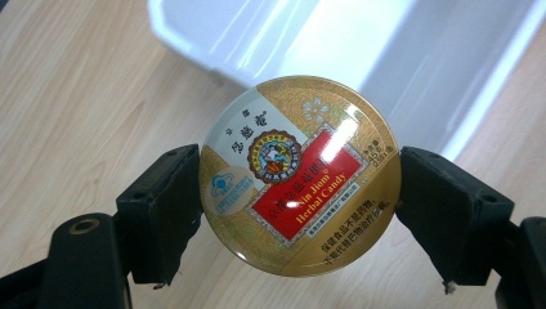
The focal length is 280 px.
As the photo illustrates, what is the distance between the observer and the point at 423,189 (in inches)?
3.25

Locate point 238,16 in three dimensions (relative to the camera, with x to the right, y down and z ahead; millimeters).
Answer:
(-31, -127, 256)

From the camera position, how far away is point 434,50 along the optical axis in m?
0.262

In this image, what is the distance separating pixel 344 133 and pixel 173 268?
0.206 feet

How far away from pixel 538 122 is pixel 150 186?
32.6 cm

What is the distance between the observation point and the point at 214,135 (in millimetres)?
90

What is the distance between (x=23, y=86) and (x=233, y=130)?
32.8 cm

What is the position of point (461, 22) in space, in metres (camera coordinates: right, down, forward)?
(0.179, -0.125, 0.262)

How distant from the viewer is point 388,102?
261 mm

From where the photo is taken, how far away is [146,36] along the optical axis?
285 mm

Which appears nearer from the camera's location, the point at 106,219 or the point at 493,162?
the point at 106,219

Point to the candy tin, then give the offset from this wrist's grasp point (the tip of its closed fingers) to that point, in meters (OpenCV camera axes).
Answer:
(299, 174), offset (-0.001, -0.001, -0.026)

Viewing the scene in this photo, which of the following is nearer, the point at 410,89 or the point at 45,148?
the point at 410,89

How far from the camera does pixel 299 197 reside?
88mm

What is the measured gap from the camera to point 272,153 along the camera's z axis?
0.287ft

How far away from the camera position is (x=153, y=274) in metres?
0.070

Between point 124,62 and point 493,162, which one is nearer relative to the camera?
point 493,162

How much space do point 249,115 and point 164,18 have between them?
0.100m
